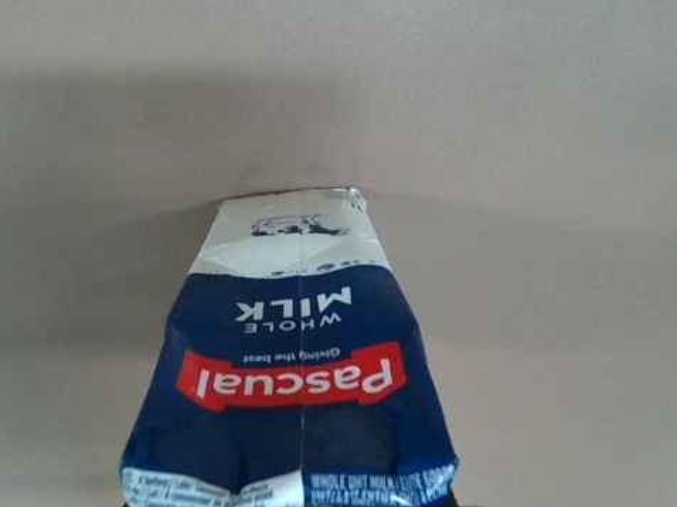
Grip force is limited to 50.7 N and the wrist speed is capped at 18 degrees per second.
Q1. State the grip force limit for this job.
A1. The grip force limit is 50.7 N.

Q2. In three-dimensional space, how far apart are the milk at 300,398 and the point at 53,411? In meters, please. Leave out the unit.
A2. 0.272

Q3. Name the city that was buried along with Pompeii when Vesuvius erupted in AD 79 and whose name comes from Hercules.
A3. The city was Herculaneum.

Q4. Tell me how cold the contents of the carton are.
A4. I can't tell the temperature of the contents from a photo.

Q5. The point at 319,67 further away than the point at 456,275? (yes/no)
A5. no

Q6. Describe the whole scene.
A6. A dark blue and white carton with a red label band is seen upside down against a plain greyish-beige surface. The carton is in the lower middle of the view, and the rest of the surface around it looks empty.

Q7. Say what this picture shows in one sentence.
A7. The picture shows an upside-down carton of Pascual whole milk in front of a plain, pale surface.

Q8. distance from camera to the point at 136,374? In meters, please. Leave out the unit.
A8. 0.320

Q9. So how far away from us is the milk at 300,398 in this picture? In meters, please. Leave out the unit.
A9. 0.119

